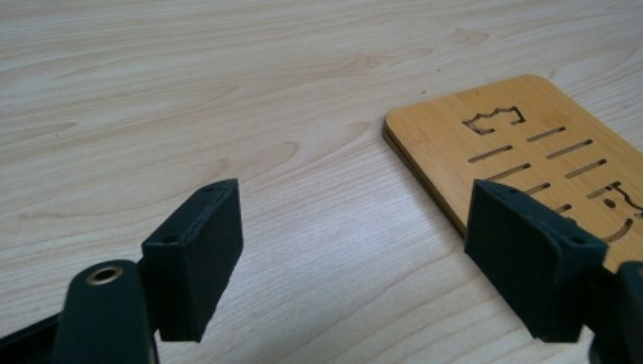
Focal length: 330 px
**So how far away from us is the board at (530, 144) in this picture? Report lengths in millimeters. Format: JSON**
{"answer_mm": 205}

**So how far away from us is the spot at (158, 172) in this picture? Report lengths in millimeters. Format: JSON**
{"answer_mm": 177}

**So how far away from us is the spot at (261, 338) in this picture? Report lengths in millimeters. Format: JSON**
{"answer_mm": 135}

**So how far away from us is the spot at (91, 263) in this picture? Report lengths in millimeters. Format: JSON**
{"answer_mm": 146}

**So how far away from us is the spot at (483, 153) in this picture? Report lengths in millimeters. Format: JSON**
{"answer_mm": 197}

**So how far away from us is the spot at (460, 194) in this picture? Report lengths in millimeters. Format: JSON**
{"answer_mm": 176}

